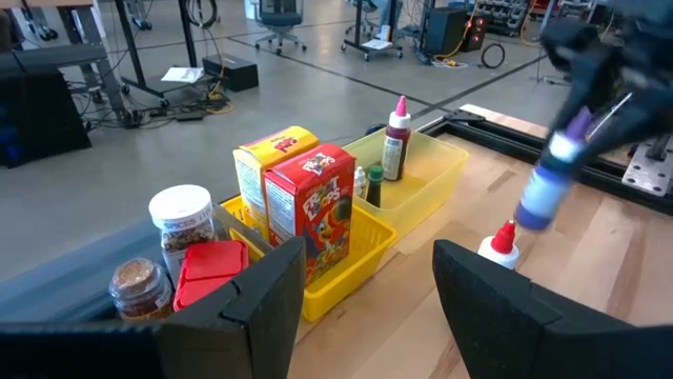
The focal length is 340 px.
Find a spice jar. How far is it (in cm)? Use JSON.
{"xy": [141, 291], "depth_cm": 25.5}
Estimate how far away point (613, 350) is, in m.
0.045
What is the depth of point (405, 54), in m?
4.373
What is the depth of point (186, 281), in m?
0.228
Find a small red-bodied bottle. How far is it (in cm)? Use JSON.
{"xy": [398, 131], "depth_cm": 45.4}
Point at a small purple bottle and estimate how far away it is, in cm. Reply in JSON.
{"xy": [550, 184], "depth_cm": 30.0}
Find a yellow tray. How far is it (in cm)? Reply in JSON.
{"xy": [372, 235], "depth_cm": 34.0}
